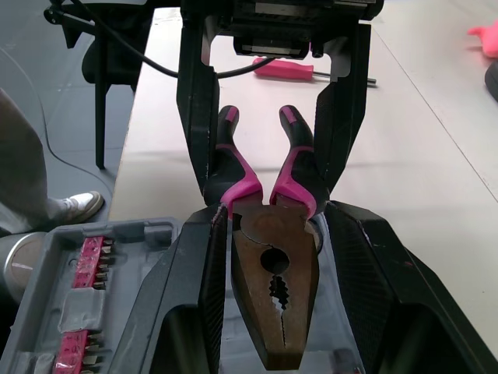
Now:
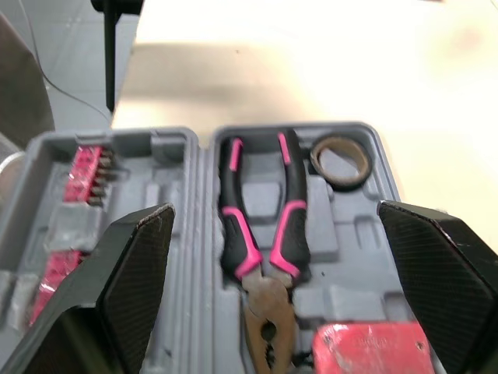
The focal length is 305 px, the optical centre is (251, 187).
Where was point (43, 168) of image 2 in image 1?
[55, 257]
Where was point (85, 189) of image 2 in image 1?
[91, 275]
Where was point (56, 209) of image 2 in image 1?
[67, 294]
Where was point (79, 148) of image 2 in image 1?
[86, 239]
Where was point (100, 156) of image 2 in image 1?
[103, 245]
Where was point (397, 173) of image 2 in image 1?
hidden
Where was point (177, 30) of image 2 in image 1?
[162, 125]
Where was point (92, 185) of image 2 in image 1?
[97, 270]
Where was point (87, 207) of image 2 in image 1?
[93, 291]
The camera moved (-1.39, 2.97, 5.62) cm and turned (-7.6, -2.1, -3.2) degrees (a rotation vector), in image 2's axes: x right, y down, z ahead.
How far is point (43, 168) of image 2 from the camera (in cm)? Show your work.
Match in image 1: (55, 257)
Lens distortion: small
Corrected for the turn = (55, 257) rotated by (7.6, 2.1, 3.2) degrees = (72, 204)
Shift in y = 204 - 168 = 36 px
Pixels from centre = 204 - 187 = 17 px
Depth = (focal length * move down - pixels from centre * move ahead) / shift = (305 * 2.97 - 17 * 5.62) / 36 = (905.85 - 95.54) / 36 = 810.31 / 36 = 22.5 cm
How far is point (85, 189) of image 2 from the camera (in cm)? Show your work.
Match in image 1: (91, 275)
Lens distortion: small
Corrected for the turn = (91, 275) rotated by (7.6, 2.1, 3.2) degrees = (106, 223)
Shift in y = 223 - 189 = 34 px
Pixels from centre = 223 - 187 = 36 px
Depth = (focal length * move down - pixels from centre * move ahead) / shift = (305 * 2.97 - 36 * 5.62) / 34 = (905.85 - 202.32) / 34 = 703.53 / 34 = 20.7 cm
